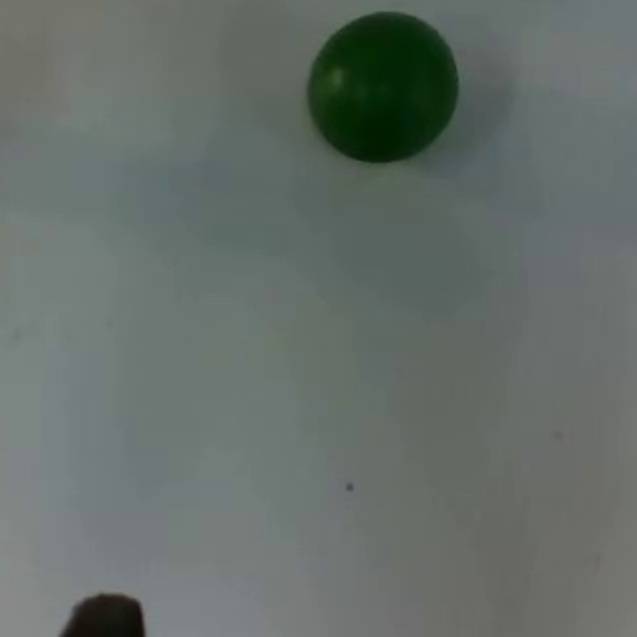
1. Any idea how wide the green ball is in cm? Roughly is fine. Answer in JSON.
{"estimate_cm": 4}
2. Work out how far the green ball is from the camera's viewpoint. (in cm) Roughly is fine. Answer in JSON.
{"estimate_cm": 35}
